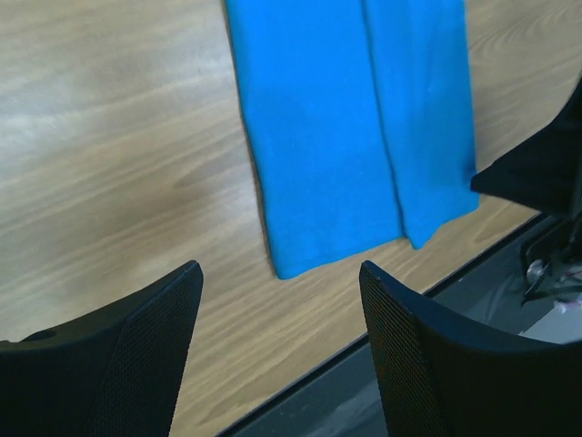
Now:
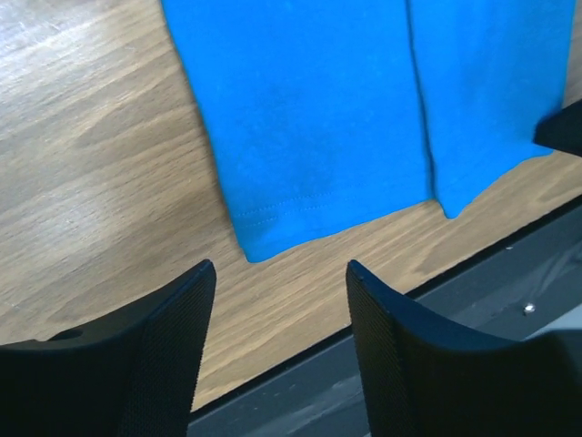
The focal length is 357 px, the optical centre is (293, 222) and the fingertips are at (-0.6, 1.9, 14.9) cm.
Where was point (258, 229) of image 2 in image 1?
[288, 252]
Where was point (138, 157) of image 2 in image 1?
[213, 196]
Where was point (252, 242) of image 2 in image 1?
[284, 262]
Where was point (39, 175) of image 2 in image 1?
[146, 206]
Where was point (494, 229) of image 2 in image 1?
[448, 263]
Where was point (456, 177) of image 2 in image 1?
[417, 219]
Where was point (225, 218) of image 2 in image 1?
[264, 246]
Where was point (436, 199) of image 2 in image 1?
[406, 236]
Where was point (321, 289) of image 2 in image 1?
[328, 309]
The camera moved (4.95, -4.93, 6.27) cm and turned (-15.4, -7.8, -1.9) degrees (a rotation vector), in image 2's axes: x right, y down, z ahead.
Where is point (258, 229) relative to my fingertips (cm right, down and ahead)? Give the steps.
In image 1: (288, 252)
Lens distortion: small
Corrected for the turn = (288, 252) rotated by (15.4, 7.8, 1.9) degrees = (338, 156)
Parallax in x = 338 - 258 = 80 px
Pixels from centre = 338 - 293 = 45 px
Depth = (focal length · move right - pixels from centre · move ahead) / parallax = (357 · 4.95 - 45 · 6.27) / 80 = (1767.15 - 282.15) / 80 = 1485 / 80 = 18.6 cm
Right of the camera = (x - centre x) · depth / focal length = (258 - 293) · 18.6 / 357 = -1.8 cm
Down from the camera = (y - centre y) · depth / focal length = (229 - 222) · 18.6 / 357 = 0.4 cm
From the fingertips = (right, down, depth) - fingertips = (-1.8, 0.4, 18.6) - (-0.6, 1.9, 14.9) = (-1.2, -1.5, 3.7) cm
Between the fingers? no
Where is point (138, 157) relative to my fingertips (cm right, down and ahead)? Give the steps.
In image 1: (213, 196)
Lens distortion: small
Corrected for the turn = (213, 196) rotated by (15.4, 7.8, 1.9) degrees = (263, 95)
Parallax in x = 263 - 138 = 125 px
Pixels from centre = 263 - 293 = -30 px
Depth = (focal length · move right - pixels from centre · move ahead) / parallax = (357 · 4.95 - (-30) · 6.27) / 125 = (1767.15 - (-188.1)) / 125 = 1955.25 / 125 = 15.6 cm
Right of the camera = (x - centre x) · depth / focal length = (138 - 293) · 15.6 / 357 = -6.8 cm
Down from the camera = (y - centre y) · depth / focal length = (157 - 222) · 15.6 / 357 = -2.8 cm
From the fingertips = (right, down, depth) - fingertips = (-6.8, -2.8, 15.6) - (-0.6, 1.9, 14.9) = (-6.2, -4.7, 0.7) cm
Between the fingers? no
